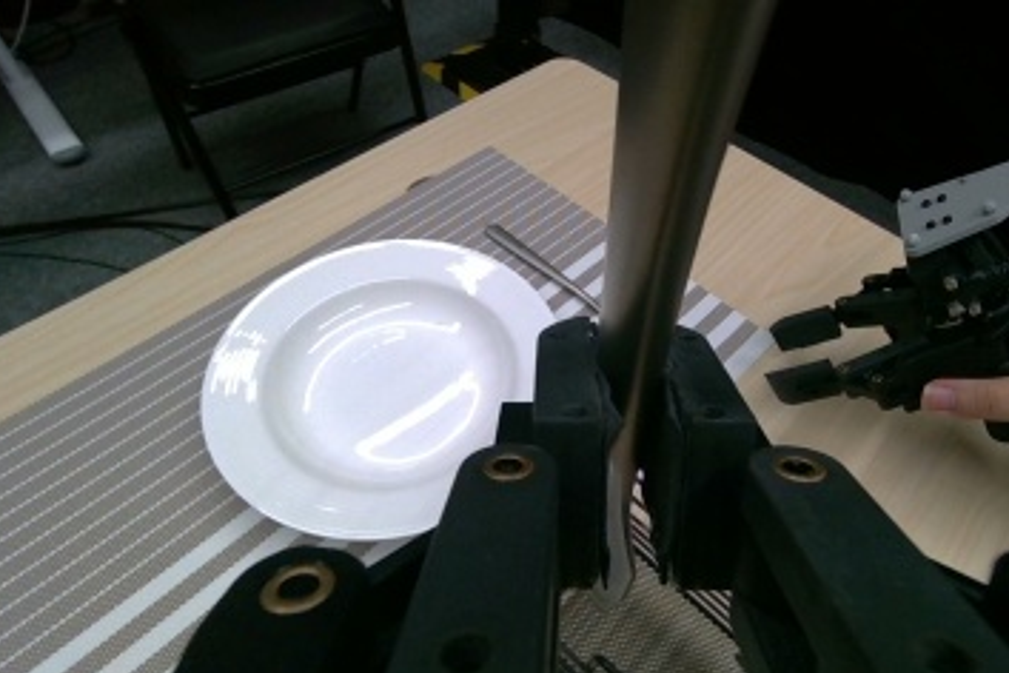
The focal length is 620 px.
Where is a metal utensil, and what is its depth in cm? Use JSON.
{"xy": [494, 232], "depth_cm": 48.9}
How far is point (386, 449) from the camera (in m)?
0.37
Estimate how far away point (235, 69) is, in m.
0.99
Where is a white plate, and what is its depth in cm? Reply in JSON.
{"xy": [371, 360], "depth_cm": 40.2}
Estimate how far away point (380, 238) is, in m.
0.48
